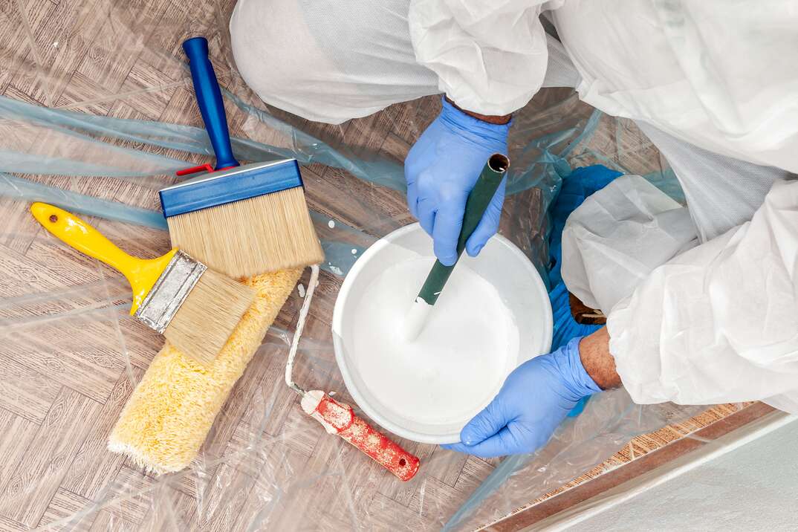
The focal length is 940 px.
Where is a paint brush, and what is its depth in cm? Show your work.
Location: (237, 199)
Opposite edges: (184, 44), (268, 271)
Size in pixels = sqrt((268 - 184)**2 + (271 - 44)**2) = 242 px
Actual size ~ 23.6 cm
Depth = focal length * actual size / size in pixels = 940 * 23.6 / 242 = 91.7 cm
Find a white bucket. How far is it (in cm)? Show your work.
Location: (484, 264)
Opposite edges: (339, 367), (539, 278)
Size in pixels = sqrt((539 - 339)**2 + (367 - 278)**2) = 219 px
Actual size ~ 22.8 cm
Depth = focal length * actual size / size in pixels = 940 * 22.8 / 219 = 97.9 cm
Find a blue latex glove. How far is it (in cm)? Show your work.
Location: (452, 180)
Opposite edges: (446, 264), (459, 109)
Size in pixels = sqrt((459 - 446)**2 + (264 - 109)**2) = 156 px
Actual size ~ 14.4 cm
Depth = focal length * actual size / size in pixels = 940 * 14.4 / 156 = 86.8 cm
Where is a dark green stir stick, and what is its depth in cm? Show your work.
Location: (468, 228)
Opposite edges: (406, 338), (502, 154)
Size in pixels = sqrt((502 - 406)**2 + (338 - 154)**2) = 208 px
Actual size ~ 18.2 cm
Depth = focal length * actual size / size in pixels = 940 * 18.2 / 208 = 82.2 cm
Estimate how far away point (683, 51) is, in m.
0.70
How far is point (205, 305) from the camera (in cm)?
89.0
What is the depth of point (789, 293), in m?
0.73
